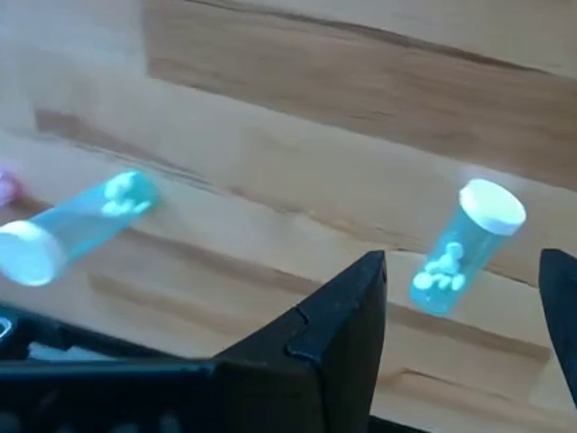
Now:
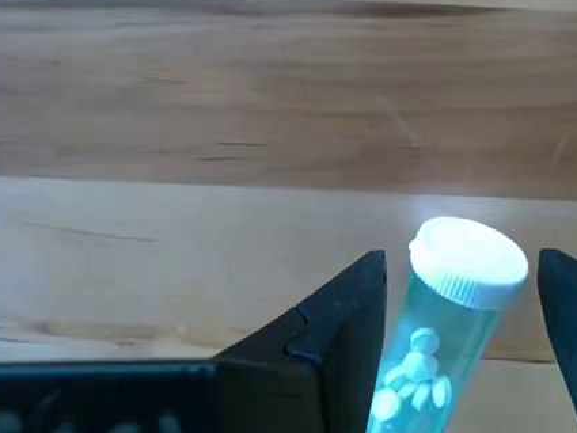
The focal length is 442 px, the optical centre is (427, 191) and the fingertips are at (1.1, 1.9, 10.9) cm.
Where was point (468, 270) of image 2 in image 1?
[491, 211]
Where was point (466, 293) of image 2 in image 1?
[486, 225]
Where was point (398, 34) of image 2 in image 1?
[480, 72]
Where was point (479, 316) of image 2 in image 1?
[491, 237]
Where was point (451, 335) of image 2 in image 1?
[470, 250]
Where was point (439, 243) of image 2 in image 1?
[477, 193]
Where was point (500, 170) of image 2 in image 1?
[522, 160]
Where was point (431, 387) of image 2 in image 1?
[452, 278]
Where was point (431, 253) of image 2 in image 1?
[471, 197]
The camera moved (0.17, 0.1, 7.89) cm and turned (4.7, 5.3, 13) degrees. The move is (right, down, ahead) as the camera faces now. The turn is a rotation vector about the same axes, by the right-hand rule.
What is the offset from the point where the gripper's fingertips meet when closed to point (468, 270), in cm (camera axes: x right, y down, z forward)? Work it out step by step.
In image 1: (491, 211)
Lens distortion: small
Corrected for the turn = (491, 211) rotated by (-4.7, -5.3, -13) degrees = (457, 237)
Disparity in y = 237 - 270 = -33 px
Pixels from centre = 237 - 191 = 46 px
Depth = (focal length × move down - pixels from centre × move ahead) / disparity = (442 × 0.1 - 46 × 7.89) / (-33) = (44.2 - 362.94) / (-33) = -318.74 / (-33) = 9.7 cm
Right of the camera = (x - centre x) × depth / focal length = (468 - 427) × 9.7 / 442 = 0.9 cm
Down from the camera = (y - centre y) × depth / focal length = (270 - 191) × 9.7 / 442 = 1.7 cm
Offset = (right, down, depth) - fingertips = (0.9, 1.7, 9.7) - (1.1, 1.9, 10.9) = (-0.2, -0.2, -1.2) cm
Between the fingers? yes
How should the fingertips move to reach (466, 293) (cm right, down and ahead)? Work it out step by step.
In image 1: (486, 225)
Lens distortion: small
Corrected for the turn = (486, 225) rotated by (-4.7, -5.3, -13) degrees = (456, 251)
Disparity in y = 251 - 293 = -42 px
Pixels from centre = 251 - 191 = 60 px
Depth = (focal length × move down - pixels from centre × move ahead) / disparity = (442 × 0.1 - 60 × 7.89) / (-42) = (44.2 - 473.4) / (-42) = -429.2 / (-42) = 10.2 cm
Right of the camera = (x - centre x) × depth / focal length = (466 - 427) × 10.2 / 442 = 0.9 cm
Down from the camera = (y - centre y) × depth / focal length = (293 - 191) × 10.2 / 442 = 2.4 cm
Offset = (right, down, depth) - fingertips = (0.9, 2.4, 10.2) - (1.1, 1.9, 10.9) = (-0.2, 0.5, -0.7) cm
Between the fingers? yes
